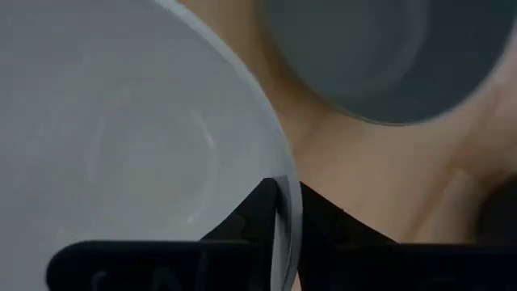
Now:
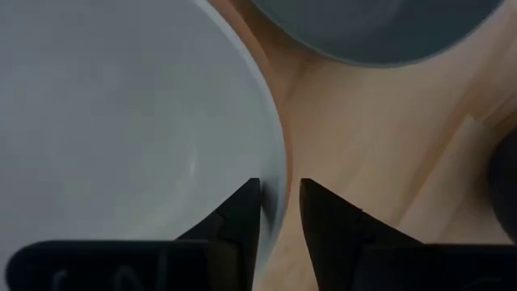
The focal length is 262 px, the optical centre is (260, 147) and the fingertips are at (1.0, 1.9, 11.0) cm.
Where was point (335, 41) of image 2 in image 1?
[348, 98]
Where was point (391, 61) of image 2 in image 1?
[394, 119]
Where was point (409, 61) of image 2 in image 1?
[409, 122]
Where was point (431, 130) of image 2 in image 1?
[427, 179]
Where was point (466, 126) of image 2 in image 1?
[459, 176]
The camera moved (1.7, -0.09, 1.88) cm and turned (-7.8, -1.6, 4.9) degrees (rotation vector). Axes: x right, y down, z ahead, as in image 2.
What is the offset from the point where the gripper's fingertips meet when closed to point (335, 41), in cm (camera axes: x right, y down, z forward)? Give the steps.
Match in image 1: (348, 98)
Lens distortion: small
Corrected for the turn = (348, 98) rotated by (7.8, 1.6, -4.9) degrees = (353, 51)
Disparity in x = 353 - 335 = 18 px
Pixels from centre = 353 - 260 = 93 px
Depth = (focal length * move right - pixels from centre * move ahead) / disparity = (262 * 1.7 - 93 * 1.88) / 18 = (445.4 - 174.84) / 18 = 270.56 / 18 = 15.0 cm
Right of the camera = (x - centre x) * depth / focal length = (335 - 260) * 15.0 / 262 = 4.3 cm
Down from the camera = (y - centre y) * depth / focal length = (41 - 147) * 15.0 / 262 = -6.1 cm
Offset = (right, down, depth) - fingertips = (4.3, -6.1, 15.0) - (1.0, 1.9, 11.0) = (3.3, -8.0, 4.0) cm
Would closing now pinch that exact spot? no
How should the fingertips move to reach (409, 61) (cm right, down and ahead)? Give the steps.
Match in image 1: (409, 122)
Lens distortion: small, but the point shifts too little to triangulate reliably
Depth by eye: about 11.0 cm
Right of the camera: about 6.4 cm
Down from the camera: about -3.7 cm
Offset = (right, down, depth) - fingertips = (6.4, -3.7, 11.0) - (1.0, 1.9, 11.0) = (5.4, -5.6, 0.0) cm
Would closing now pinch that exact spot? no
